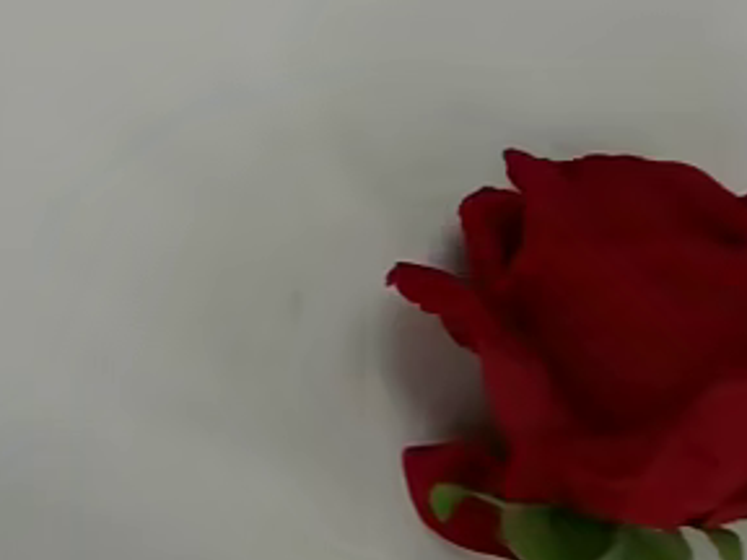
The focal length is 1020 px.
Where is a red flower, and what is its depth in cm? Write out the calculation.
Pixel: (608, 335)
Edges: (658, 160), (680, 525)
Size in pixels = sqrt((680 - 658)^2 + (525 - 160)^2) = 366 px
Actual size ≈ 5.5 cm
Depth = focal length * actual size / size in pixels = 1020 * 5.5 / 366 = 15.3 cm
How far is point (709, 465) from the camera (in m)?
0.15
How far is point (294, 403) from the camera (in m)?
0.20
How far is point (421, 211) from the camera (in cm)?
19.6
